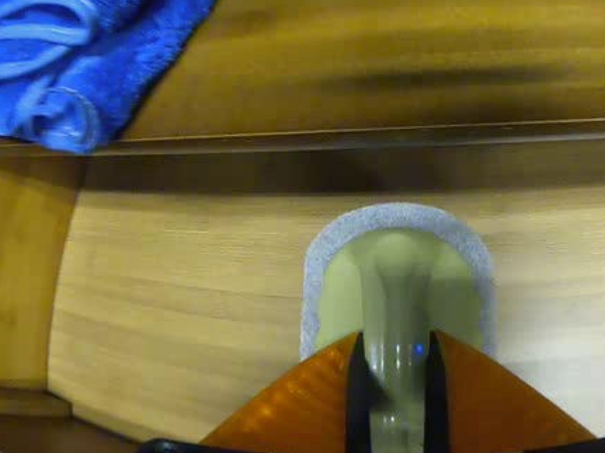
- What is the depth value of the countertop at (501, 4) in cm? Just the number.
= 13.7
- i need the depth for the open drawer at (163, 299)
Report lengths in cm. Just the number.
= 27.4
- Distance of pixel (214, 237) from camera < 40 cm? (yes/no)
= Yes.
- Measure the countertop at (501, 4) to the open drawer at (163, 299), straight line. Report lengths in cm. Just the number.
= 25.4
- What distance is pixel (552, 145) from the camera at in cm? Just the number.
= 22.7
